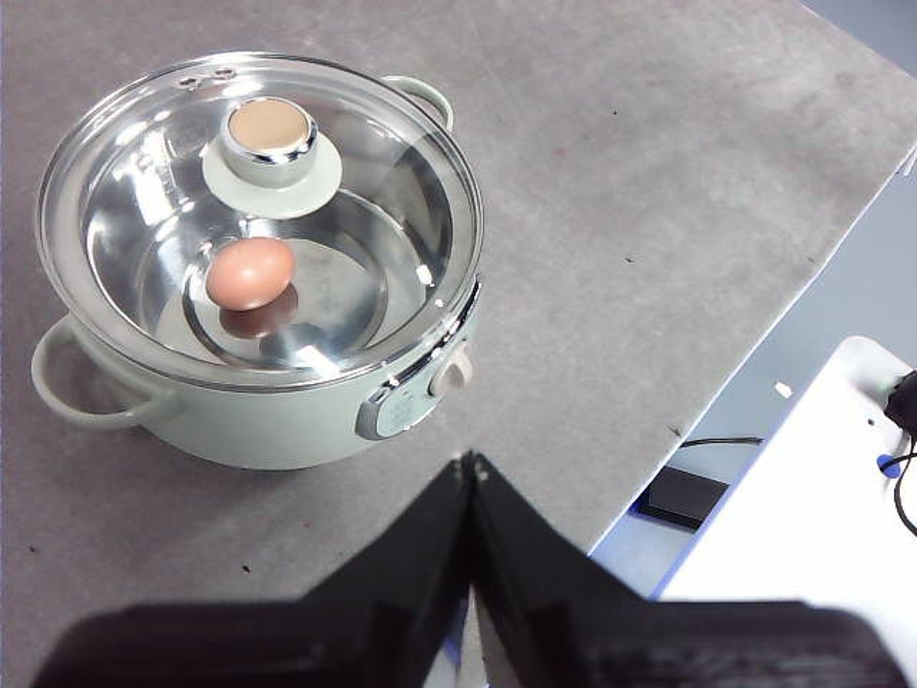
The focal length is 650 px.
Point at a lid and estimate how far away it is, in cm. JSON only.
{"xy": [417, 188], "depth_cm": 44.8}
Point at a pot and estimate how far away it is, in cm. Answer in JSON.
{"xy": [274, 422], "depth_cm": 34.8}
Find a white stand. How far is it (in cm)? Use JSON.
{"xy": [803, 532], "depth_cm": 47.7}
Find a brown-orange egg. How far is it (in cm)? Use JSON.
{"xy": [251, 274], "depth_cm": 37.8}
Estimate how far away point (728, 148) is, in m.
0.684
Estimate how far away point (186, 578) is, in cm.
40.0
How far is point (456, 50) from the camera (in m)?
0.681
